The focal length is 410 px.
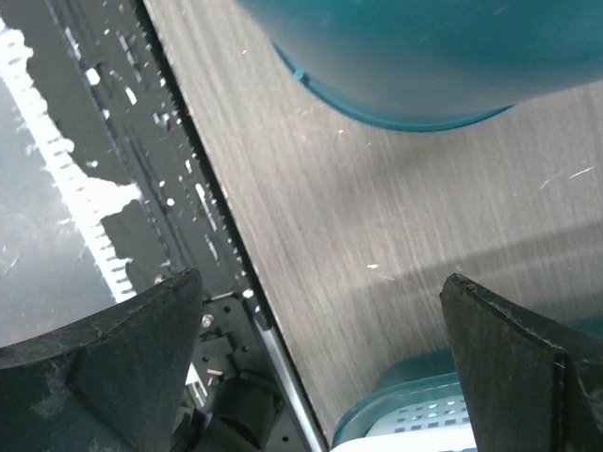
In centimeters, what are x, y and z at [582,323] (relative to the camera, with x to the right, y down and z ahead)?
(22.7, 7.9, 31.0)

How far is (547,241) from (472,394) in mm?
237

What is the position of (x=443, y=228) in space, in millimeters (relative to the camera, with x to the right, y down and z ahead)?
(112, 2, 314)

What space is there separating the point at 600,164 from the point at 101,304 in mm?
432

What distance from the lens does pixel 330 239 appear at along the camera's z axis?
333 mm

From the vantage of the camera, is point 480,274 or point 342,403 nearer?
point 480,274

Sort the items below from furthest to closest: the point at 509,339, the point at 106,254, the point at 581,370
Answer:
the point at 106,254 > the point at 509,339 > the point at 581,370

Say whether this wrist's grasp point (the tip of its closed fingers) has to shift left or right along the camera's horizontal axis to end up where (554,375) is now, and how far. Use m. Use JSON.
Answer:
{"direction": "right", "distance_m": 0.040}

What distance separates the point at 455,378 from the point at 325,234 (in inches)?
5.65

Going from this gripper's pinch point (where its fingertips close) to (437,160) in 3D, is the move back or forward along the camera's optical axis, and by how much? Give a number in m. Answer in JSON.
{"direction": "forward", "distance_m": 0.152}

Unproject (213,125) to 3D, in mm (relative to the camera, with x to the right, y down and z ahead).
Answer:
(-68, -79, 326)

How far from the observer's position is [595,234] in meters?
0.293

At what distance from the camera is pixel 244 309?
356 millimetres

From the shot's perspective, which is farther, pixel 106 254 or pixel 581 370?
pixel 106 254

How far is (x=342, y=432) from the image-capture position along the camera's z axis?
0.251 m

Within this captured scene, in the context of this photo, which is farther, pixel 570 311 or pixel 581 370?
pixel 570 311

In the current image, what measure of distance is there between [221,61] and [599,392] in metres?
0.313

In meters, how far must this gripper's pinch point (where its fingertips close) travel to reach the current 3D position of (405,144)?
0.188

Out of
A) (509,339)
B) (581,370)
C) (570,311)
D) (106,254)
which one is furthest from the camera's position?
(106,254)

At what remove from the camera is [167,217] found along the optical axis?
35.3 cm

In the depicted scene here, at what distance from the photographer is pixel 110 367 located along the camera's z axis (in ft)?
0.290

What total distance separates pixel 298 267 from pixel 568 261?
0.215 metres

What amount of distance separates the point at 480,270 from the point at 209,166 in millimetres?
236

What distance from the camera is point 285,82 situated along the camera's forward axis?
308mm

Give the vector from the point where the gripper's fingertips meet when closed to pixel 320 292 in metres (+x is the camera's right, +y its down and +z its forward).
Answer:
(0.010, 0.037, 0.198)

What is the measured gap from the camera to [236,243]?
351 millimetres

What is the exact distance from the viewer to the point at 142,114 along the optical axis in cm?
33.4
